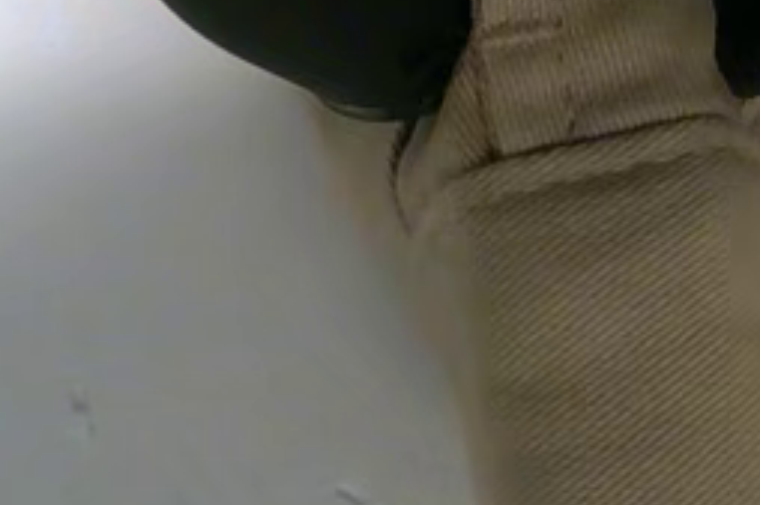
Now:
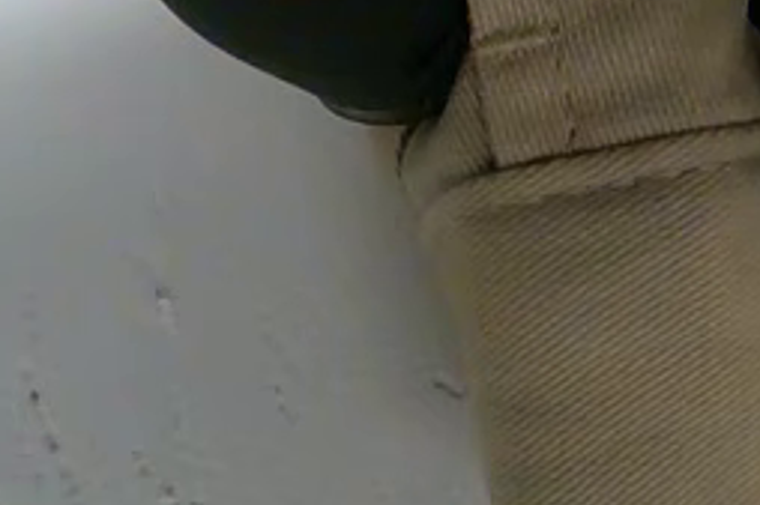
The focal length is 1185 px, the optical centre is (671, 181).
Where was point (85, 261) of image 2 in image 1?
[8, 377]
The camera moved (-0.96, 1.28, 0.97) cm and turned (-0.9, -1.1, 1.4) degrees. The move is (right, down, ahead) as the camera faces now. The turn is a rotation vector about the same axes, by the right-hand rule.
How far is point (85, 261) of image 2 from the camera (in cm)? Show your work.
Same point in image 1: (8, 377)
Lens distortion: too large to triangulate
Depth ≈ 11.8 cm
